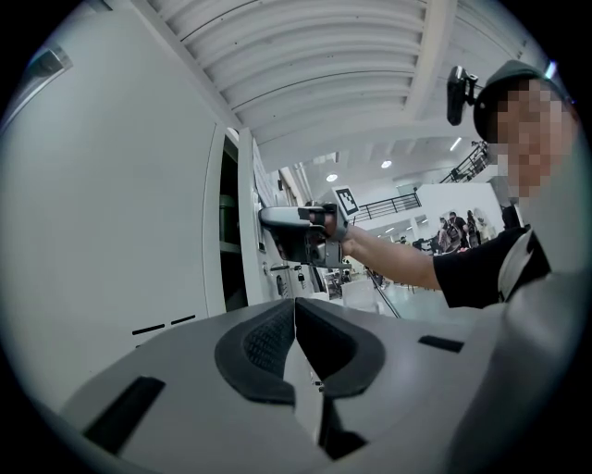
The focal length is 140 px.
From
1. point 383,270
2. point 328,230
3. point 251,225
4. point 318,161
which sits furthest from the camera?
point 318,161

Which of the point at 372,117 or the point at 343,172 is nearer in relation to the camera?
the point at 372,117

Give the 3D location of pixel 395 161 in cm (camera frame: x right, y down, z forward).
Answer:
(444.6, -325.1, 499.9)

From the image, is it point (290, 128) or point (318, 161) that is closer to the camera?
point (290, 128)

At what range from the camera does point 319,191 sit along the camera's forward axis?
6.681 metres

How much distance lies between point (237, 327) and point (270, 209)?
0.160 m

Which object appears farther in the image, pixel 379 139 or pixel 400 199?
pixel 400 199

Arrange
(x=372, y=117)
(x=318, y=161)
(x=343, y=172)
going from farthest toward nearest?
(x=343, y=172) > (x=318, y=161) > (x=372, y=117)

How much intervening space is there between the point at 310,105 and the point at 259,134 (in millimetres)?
600

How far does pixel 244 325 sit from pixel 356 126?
1.723 m

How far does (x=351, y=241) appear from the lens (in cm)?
25.2

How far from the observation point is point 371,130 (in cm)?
112.2

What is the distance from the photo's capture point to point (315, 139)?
1.259m

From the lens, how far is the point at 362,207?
6670 millimetres

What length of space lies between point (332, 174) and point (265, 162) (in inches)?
198.38

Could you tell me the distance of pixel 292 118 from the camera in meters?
1.167

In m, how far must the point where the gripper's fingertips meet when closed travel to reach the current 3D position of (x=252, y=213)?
0.131

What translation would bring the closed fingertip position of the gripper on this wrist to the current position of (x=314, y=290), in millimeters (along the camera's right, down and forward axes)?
(326, 885, 2142)

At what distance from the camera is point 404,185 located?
19.050 feet

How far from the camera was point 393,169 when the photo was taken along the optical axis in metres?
5.336

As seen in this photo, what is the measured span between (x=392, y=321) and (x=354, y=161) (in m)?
6.282

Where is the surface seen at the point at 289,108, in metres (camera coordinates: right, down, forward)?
(-0.049, -1.193, 1.056)

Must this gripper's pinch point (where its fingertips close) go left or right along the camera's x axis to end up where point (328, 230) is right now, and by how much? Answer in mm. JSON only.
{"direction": "right", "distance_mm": 48}

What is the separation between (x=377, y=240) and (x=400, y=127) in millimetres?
1693

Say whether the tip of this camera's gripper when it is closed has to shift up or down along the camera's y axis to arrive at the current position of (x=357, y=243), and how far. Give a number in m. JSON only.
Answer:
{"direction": "up", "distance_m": 0.038}

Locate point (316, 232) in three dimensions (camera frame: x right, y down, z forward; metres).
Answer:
(0.037, -0.003, 0.234)

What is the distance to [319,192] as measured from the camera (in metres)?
6.714
